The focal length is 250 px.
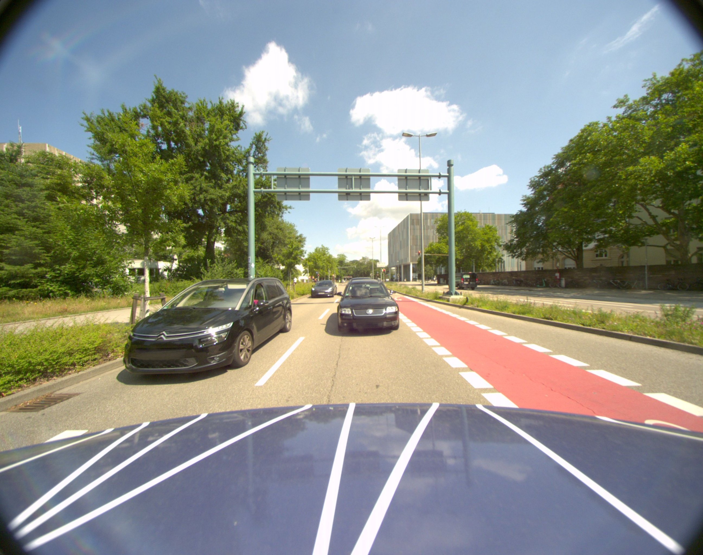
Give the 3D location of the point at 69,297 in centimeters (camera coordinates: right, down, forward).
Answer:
(-1424, 86, 1241)

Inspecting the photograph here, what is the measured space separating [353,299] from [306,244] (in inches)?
1335

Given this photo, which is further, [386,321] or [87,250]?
[87,250]

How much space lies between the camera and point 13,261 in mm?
11473

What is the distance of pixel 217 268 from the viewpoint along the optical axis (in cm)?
2051

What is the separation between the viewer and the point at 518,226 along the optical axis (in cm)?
2960

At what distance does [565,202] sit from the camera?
24.5 metres

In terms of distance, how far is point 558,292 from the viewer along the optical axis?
2466 cm

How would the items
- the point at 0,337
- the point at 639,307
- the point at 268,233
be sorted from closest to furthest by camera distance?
the point at 0,337 < the point at 639,307 < the point at 268,233

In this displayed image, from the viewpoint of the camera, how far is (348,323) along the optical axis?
638 cm

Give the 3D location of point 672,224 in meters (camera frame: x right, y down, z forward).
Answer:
(31.33, -5.48, 24.22)

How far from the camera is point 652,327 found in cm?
583

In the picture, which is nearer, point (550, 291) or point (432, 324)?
point (432, 324)

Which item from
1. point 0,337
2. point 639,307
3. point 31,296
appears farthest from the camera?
point 639,307

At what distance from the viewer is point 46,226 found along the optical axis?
1264 centimetres

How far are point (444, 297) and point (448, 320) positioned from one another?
17.1ft

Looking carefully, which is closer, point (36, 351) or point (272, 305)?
point (36, 351)

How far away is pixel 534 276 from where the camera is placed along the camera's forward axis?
3345 cm

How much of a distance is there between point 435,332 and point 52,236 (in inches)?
698

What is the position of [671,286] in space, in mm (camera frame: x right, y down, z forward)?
(26594, 528, 20618)

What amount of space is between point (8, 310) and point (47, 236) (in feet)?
19.4

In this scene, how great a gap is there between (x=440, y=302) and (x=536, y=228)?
2247cm

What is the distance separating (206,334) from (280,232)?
3390 centimetres
